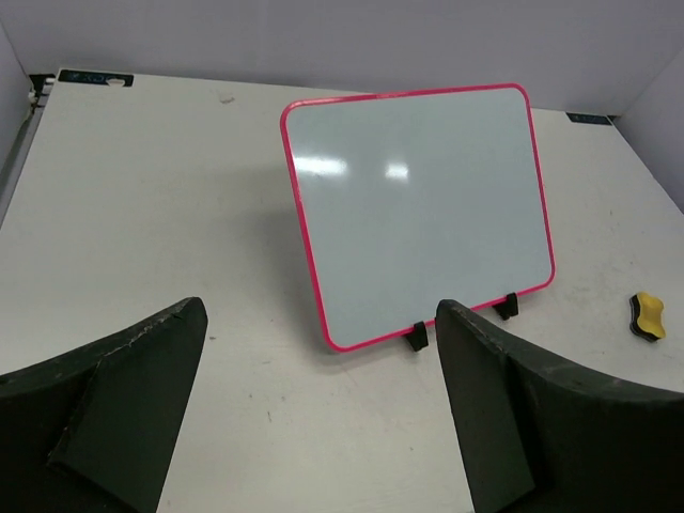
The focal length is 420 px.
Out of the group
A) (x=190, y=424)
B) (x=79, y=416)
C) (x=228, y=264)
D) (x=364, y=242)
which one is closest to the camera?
(x=79, y=416)

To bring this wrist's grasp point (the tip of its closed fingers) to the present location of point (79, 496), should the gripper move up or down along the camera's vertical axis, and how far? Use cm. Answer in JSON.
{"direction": "down", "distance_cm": 2.9}

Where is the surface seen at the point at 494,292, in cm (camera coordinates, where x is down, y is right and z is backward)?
(4.1, 20.6, -53.9)

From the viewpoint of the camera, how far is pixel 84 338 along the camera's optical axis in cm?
44.9

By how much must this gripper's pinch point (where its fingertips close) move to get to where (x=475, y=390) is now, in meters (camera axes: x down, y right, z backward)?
(0.017, 0.042, 0.041)

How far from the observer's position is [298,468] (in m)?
0.418

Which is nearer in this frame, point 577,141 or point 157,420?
point 157,420

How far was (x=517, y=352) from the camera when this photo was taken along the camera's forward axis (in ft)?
0.310

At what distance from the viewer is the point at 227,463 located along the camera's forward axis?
40.9 centimetres

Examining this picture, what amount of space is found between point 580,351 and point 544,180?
0.337m

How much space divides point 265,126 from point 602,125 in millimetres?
737

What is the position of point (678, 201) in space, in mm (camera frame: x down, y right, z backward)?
(-118, 686, -827)

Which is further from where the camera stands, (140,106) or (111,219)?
(140,106)

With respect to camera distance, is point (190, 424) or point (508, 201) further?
point (508, 201)

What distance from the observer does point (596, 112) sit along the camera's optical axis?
0.938 m

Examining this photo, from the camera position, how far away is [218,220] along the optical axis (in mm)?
569

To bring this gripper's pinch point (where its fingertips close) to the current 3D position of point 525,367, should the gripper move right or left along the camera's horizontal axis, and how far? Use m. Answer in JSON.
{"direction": "right", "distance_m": 0.044}

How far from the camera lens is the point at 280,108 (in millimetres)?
725

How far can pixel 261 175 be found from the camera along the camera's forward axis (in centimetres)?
63.0

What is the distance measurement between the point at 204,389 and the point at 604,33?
91.9cm

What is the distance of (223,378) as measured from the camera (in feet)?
1.490

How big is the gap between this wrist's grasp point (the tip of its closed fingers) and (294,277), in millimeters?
395

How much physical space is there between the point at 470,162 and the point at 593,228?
1.092 feet

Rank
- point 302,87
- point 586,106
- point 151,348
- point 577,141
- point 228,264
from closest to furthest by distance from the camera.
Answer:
point 151,348, point 228,264, point 302,87, point 577,141, point 586,106

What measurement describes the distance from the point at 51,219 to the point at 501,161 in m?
0.578

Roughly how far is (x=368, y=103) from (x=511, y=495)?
451mm

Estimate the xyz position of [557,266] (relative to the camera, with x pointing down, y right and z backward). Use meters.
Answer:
(0.009, 0.344, -0.642)
